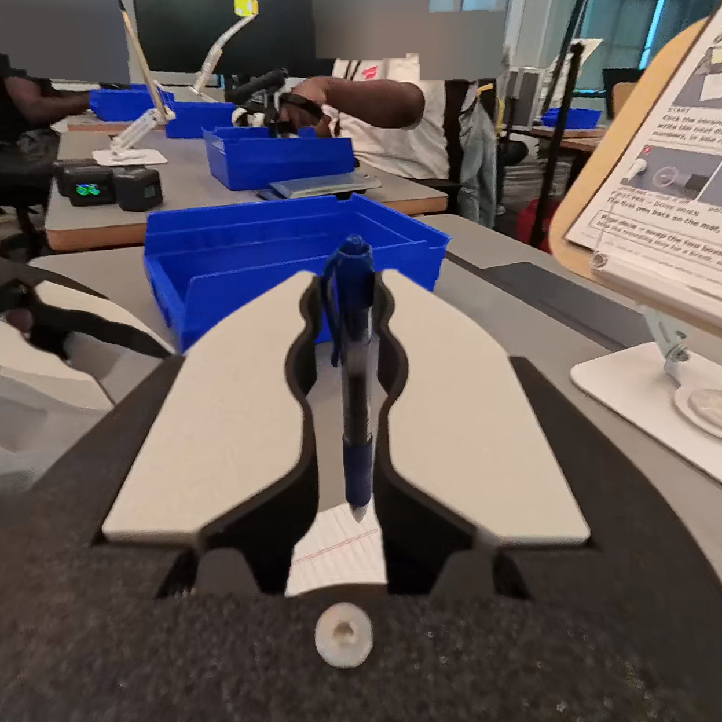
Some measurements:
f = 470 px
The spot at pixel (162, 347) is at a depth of 29.7 centimetres.
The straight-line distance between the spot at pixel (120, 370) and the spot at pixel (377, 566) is 29.6 centimetres.
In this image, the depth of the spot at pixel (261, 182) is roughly 94.3 centimetres.
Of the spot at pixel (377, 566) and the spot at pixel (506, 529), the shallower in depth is the spot at pixel (506, 529).
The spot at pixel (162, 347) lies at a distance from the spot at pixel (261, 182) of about 75.0 centimetres.
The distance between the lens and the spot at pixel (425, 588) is 27.9 centimetres.
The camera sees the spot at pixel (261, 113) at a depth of 109.9 centimetres.
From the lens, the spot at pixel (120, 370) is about 43.2 centimetres away.
